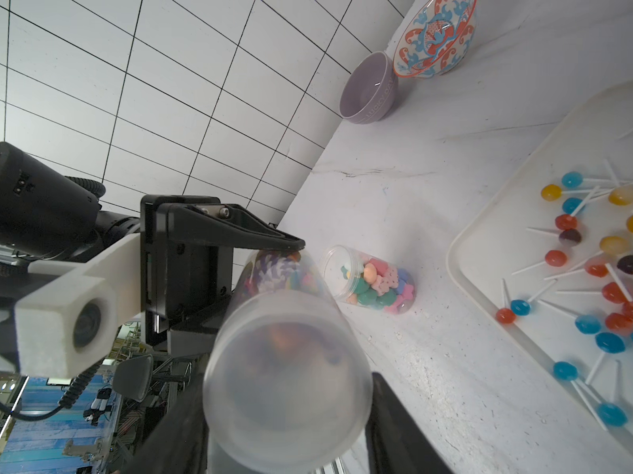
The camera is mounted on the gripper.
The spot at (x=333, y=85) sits 62 cm from the camera.
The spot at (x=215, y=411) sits 8 cm from the camera.
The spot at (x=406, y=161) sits 45 cm from the camera.
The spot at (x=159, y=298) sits 16 cm from the camera.
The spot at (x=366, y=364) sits 9 cm from the camera.
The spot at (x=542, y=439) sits 25 cm from the camera.
